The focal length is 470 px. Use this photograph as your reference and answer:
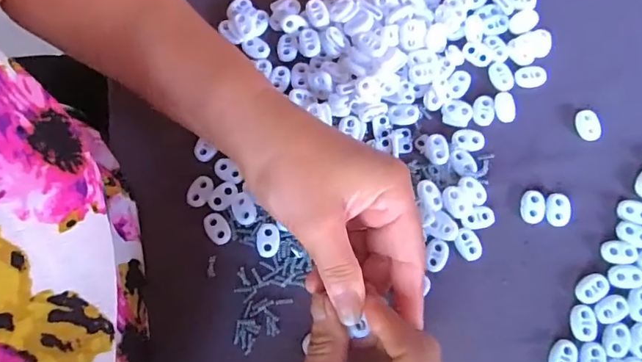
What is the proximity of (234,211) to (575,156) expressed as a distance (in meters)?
0.247

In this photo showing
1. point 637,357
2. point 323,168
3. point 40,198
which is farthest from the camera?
point 637,357

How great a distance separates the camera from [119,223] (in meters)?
0.297

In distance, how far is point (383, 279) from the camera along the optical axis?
26.4 cm

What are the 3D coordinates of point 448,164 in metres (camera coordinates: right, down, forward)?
(0.091, -0.012, 0.338)

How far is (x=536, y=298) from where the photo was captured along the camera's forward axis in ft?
1.054

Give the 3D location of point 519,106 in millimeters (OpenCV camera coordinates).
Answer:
(147, -56, 353)

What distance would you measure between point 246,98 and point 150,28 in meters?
0.064

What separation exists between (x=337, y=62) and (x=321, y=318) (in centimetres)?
19.0

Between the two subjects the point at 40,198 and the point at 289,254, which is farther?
the point at 289,254

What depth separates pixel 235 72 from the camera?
24.1cm

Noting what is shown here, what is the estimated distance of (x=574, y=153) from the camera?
0.345 m

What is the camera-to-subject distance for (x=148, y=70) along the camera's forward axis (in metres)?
0.255

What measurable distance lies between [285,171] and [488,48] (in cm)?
21.8

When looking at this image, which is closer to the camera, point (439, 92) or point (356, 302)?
point (356, 302)

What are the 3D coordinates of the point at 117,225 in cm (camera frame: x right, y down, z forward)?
(-13.0, 2.8, 29.6)

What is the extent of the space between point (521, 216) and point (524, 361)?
95 mm

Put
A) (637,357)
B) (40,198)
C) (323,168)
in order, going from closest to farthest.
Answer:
(40,198)
(323,168)
(637,357)

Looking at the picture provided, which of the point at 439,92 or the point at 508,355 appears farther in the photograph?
the point at 439,92

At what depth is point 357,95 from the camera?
0.337 metres

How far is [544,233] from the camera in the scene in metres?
0.330

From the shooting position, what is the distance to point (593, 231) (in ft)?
1.085

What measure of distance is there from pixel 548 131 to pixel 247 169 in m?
0.235
